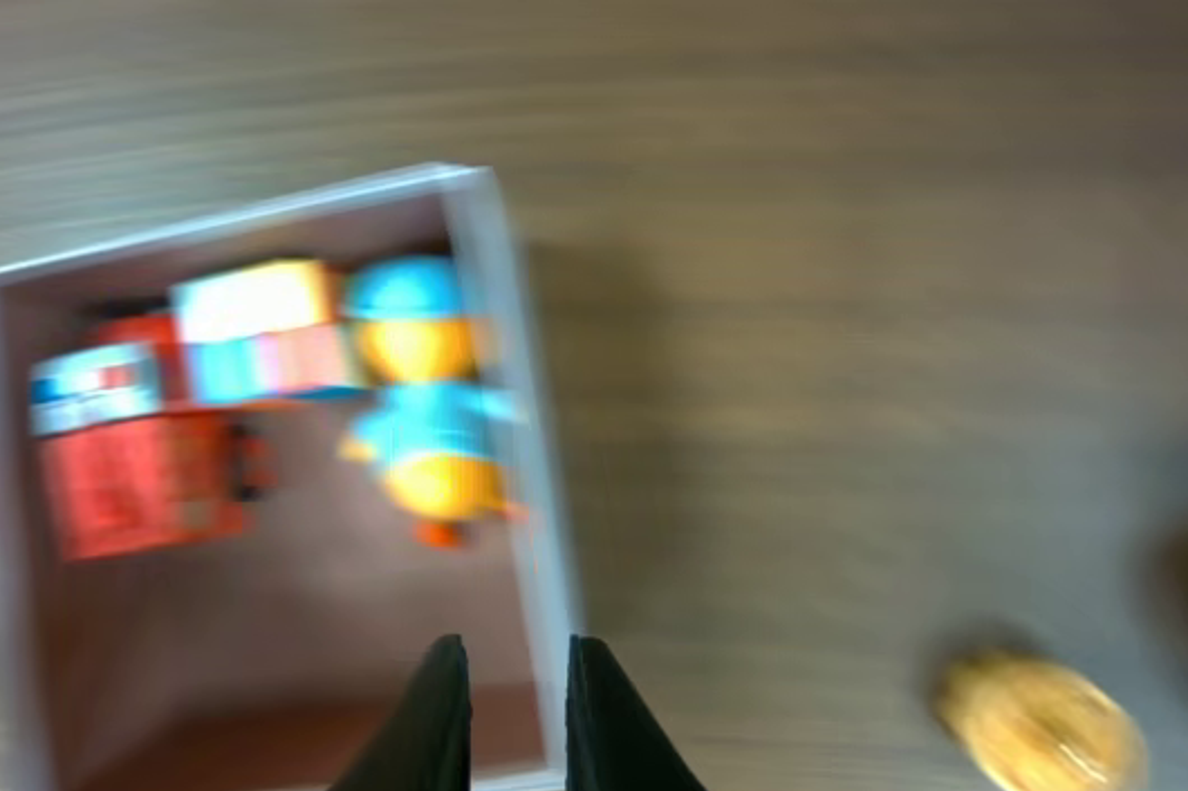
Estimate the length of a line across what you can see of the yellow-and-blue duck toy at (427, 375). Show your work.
Physical span ≈ 12.1 cm
Edge pixels: (425, 540), (429, 256)
Apparent span = √((429 − 425)² + (540 − 256)²) = 284 px
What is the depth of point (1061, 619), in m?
0.283
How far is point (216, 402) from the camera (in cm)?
27.8
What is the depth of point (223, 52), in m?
0.332
